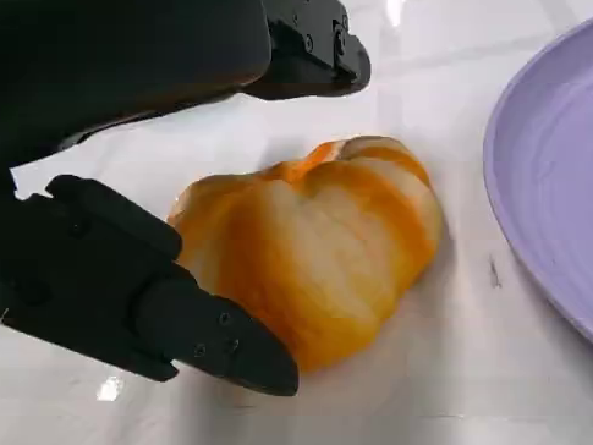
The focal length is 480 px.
Q1. Give me the depth of the spot at pixel (267,125). Report lengths in metres. No need to be exact.
A1. Around 0.27 m.

Q2. Locate the orange-striped bread roll with one point.
A2. (311,243)

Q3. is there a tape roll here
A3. Nope.

